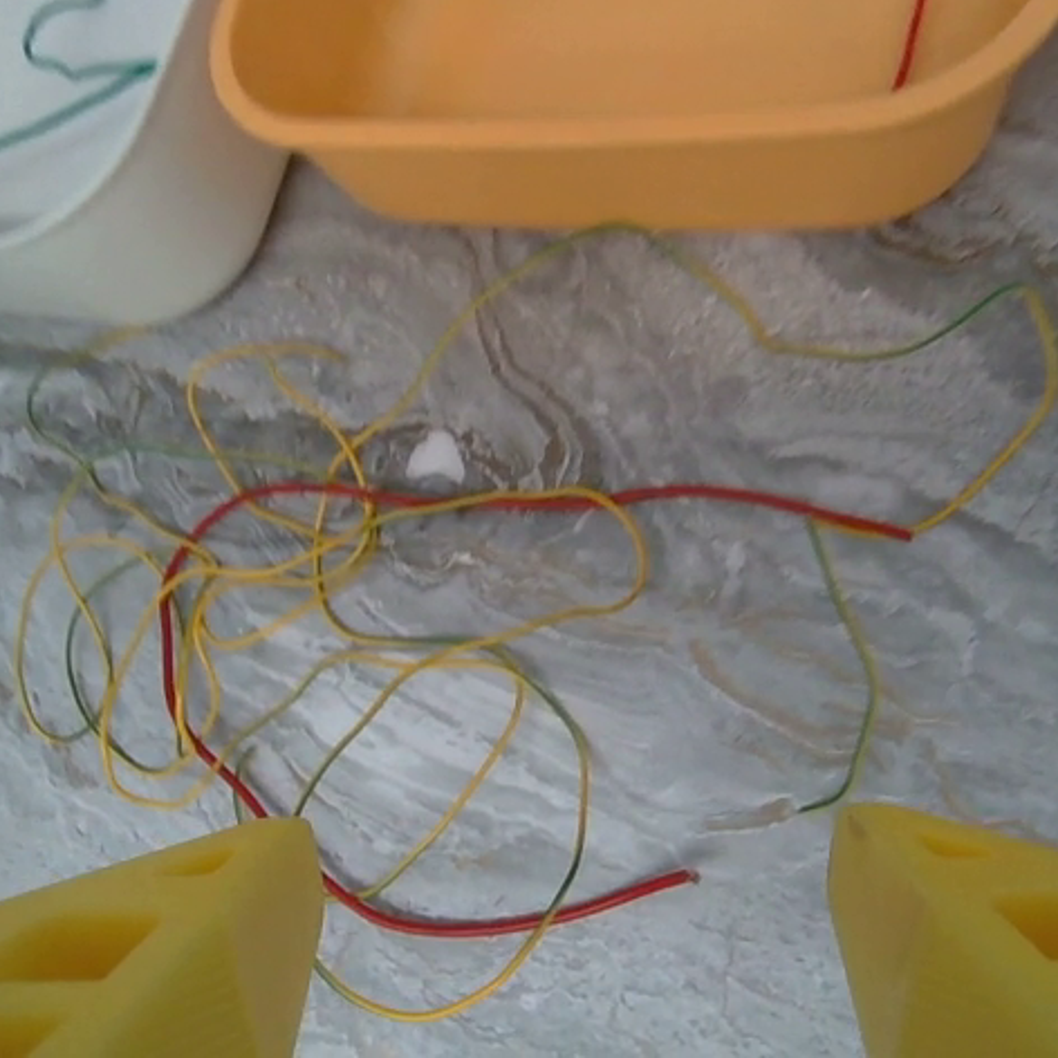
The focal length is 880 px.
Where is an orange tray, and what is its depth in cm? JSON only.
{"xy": [474, 104], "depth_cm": 32.3}
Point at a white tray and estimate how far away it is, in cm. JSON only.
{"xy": [124, 216], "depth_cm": 27.8}
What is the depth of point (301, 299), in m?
0.329
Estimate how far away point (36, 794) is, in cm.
30.4
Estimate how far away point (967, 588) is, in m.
0.231
